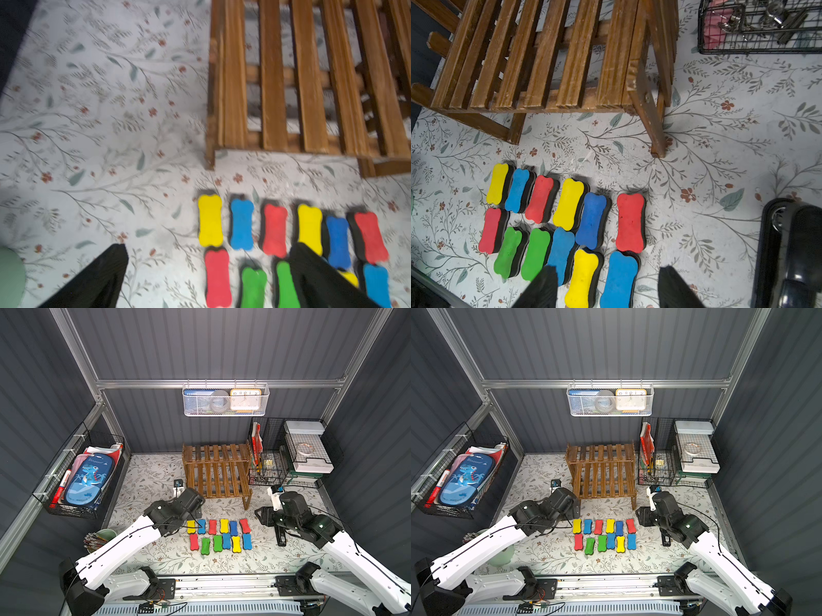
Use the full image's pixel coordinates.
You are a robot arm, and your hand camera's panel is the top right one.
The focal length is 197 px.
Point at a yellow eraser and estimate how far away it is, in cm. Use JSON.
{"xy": [581, 282], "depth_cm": 26.9}
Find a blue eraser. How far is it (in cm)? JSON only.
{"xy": [620, 285], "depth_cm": 25.2}
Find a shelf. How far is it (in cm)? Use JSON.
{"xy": [550, 52], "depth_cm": 20.3}
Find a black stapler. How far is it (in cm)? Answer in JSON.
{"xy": [793, 265], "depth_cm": 16.8}
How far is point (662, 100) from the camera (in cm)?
29.1
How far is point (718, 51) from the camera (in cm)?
29.3
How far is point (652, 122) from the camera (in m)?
0.193
